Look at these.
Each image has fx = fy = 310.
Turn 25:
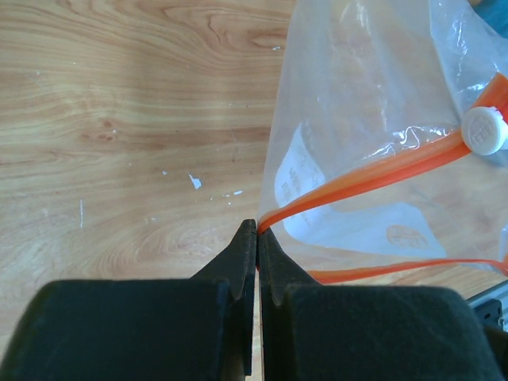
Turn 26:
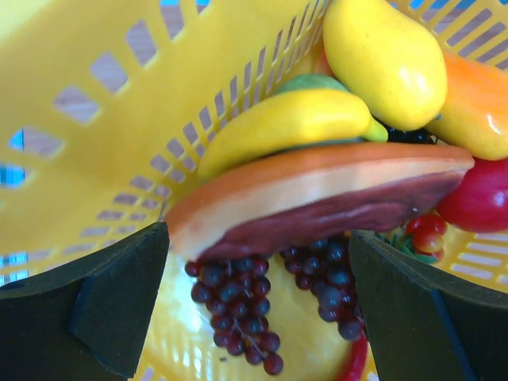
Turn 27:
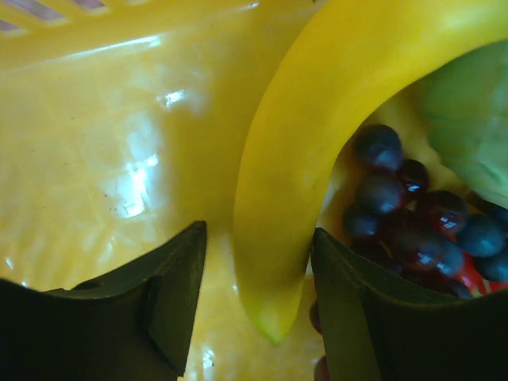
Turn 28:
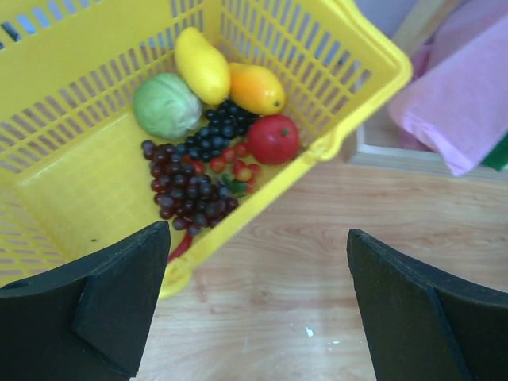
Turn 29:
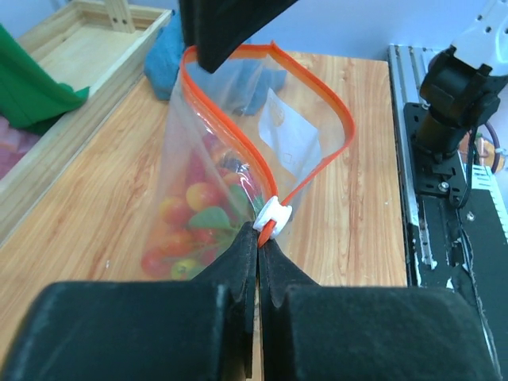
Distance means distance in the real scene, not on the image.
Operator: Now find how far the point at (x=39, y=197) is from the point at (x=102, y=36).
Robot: roughly 438 millimetres
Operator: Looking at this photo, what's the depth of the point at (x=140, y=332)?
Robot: It's about 31 millimetres away.
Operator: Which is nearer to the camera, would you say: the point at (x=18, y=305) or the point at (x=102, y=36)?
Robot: the point at (x=18, y=305)
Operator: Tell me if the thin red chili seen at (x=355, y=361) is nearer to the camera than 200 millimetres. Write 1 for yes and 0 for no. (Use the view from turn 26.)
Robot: 0
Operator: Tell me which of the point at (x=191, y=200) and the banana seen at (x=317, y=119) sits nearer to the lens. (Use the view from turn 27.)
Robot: The banana seen at (x=317, y=119) is closest.
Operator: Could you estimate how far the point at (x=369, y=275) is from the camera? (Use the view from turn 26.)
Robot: It's about 119 millimetres away.
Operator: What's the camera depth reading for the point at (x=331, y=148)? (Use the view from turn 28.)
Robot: Maybe 265 millimetres.
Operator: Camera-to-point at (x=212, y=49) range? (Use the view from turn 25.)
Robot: 282 millimetres, roughly.
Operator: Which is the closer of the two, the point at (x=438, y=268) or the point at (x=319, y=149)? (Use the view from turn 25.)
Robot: The point at (x=319, y=149) is the nearer one.
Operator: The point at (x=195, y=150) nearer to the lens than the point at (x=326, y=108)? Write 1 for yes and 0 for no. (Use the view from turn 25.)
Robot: 1
